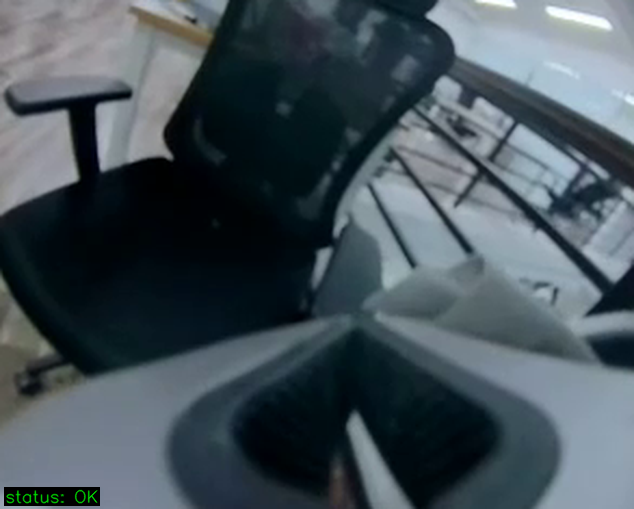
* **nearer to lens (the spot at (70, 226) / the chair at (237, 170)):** the spot at (70, 226)
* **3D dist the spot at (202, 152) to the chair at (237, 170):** 96 millimeters
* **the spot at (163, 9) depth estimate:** 608 millimeters
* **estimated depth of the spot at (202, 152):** 713 millimeters
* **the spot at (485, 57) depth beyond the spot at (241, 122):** 3807 millimeters
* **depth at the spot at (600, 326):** 155 millimeters
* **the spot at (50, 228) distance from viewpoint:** 466 millimeters
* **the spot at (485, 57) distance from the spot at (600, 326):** 6133 millimeters
